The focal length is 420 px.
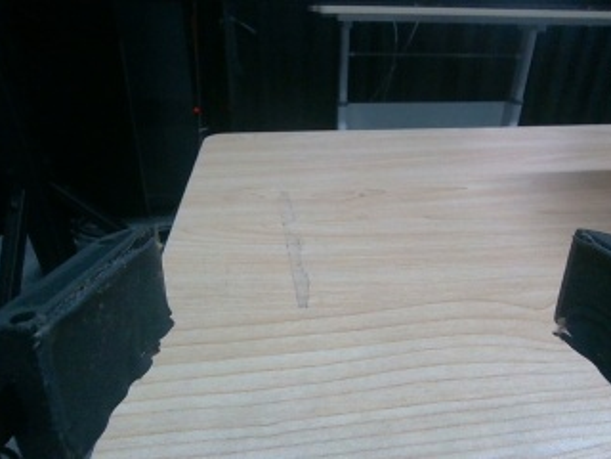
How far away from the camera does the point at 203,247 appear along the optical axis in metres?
0.278

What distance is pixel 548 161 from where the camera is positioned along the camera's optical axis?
0.419 metres

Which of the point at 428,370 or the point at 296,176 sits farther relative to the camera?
the point at 296,176

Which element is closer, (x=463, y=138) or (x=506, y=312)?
(x=506, y=312)

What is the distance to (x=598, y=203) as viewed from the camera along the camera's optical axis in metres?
0.329

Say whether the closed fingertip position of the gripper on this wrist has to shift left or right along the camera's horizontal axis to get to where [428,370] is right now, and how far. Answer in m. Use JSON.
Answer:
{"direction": "right", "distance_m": 0.040}

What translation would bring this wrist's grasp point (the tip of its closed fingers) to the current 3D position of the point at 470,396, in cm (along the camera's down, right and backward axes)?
(6.2, 5.4, -5.5)

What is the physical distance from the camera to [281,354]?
19.3 centimetres

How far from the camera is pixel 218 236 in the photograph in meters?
0.291

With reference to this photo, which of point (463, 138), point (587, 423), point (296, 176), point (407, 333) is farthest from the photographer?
point (463, 138)

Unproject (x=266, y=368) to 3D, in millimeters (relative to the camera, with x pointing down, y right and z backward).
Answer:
(62, -17, -185)

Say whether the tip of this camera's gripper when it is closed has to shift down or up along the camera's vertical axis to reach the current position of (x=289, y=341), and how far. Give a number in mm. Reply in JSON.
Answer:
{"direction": "down", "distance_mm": 46}

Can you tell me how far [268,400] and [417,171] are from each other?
0.288m

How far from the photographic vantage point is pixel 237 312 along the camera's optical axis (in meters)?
0.220

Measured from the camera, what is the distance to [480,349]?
0.192 metres

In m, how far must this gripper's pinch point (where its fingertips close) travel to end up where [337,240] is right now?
0.173

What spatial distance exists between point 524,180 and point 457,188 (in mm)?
69

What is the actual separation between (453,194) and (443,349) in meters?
0.189

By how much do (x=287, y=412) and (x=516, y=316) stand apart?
129 millimetres

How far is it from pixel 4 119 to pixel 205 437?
2.760ft

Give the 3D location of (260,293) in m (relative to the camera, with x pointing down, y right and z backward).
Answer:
(0.036, -0.025, -0.234)

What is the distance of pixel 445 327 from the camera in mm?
205

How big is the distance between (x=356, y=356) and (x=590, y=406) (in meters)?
0.098

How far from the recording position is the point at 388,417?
16.1 cm

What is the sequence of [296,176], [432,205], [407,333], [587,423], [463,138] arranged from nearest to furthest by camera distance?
1. [587,423]
2. [407,333]
3. [432,205]
4. [296,176]
5. [463,138]

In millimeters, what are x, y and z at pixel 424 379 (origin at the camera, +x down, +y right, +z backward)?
(65, 52, -177)

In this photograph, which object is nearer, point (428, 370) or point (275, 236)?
point (428, 370)
